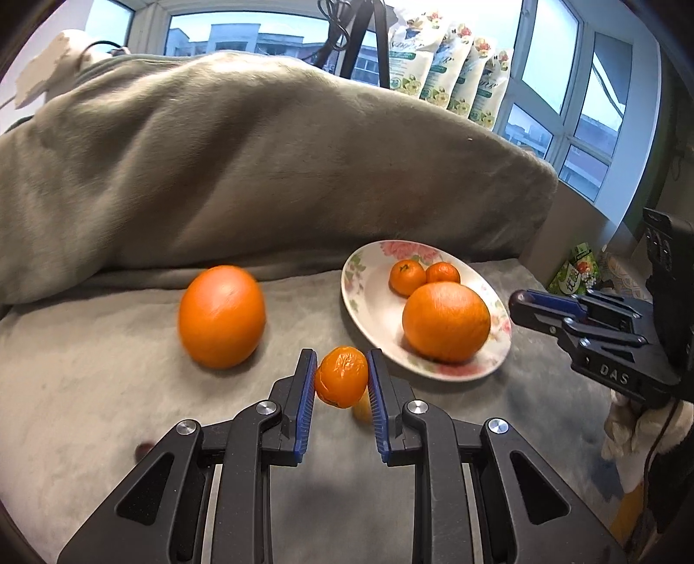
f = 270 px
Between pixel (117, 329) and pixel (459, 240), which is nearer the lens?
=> Pixel (117, 329)
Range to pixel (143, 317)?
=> 18.2 centimeters
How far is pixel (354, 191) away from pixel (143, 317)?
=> 21.8 centimeters
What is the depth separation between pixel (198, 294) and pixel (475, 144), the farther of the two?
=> 8.7 centimeters
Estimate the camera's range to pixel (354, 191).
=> 22.7 centimeters
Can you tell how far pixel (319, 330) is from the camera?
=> 22.0 centimeters
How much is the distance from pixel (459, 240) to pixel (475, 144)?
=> 13.4 centimeters
